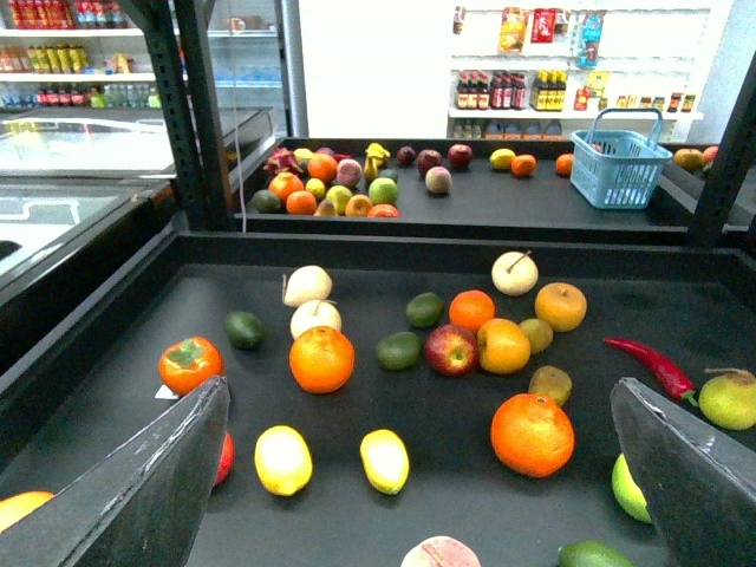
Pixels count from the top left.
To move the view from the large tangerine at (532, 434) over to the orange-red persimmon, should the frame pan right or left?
left
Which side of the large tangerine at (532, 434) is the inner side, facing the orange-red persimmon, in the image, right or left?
left
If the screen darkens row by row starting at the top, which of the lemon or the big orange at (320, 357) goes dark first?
the big orange
